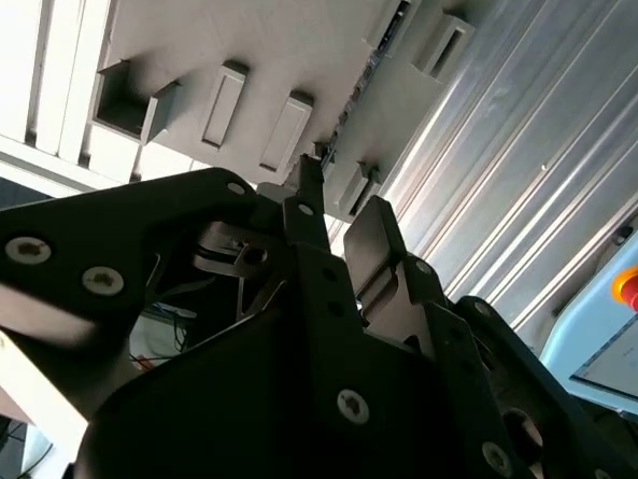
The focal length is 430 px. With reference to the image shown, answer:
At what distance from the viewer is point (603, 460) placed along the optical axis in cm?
8.9

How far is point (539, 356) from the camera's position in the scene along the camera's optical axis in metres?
0.39

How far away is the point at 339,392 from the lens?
69mm

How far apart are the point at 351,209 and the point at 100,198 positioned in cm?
23.8

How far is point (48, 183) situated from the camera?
1.064 feet

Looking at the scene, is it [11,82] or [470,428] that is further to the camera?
[11,82]

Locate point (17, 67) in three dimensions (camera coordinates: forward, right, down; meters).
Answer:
(0.278, -0.205, -0.117)

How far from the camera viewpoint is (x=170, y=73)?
0.28m

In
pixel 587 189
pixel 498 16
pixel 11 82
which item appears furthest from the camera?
pixel 587 189

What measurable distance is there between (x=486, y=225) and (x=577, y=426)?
26.7cm

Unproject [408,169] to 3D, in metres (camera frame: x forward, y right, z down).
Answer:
(0.318, 0.066, -0.052)

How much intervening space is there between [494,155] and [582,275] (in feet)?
0.47

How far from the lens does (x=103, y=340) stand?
0.223ft

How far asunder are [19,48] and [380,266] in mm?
290

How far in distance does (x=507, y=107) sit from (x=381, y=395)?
10.87 inches

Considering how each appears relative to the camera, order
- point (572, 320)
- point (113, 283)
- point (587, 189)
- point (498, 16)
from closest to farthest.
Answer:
point (113, 283)
point (498, 16)
point (587, 189)
point (572, 320)

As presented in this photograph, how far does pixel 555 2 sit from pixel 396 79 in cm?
10.4

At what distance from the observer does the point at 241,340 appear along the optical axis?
0.254 feet

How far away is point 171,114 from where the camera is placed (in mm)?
290

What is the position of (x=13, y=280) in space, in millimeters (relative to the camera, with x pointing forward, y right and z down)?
(63, -46, 6)

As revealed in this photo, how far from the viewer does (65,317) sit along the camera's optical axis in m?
0.06

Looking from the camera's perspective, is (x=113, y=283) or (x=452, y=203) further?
(x=452, y=203)

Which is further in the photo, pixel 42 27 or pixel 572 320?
pixel 572 320
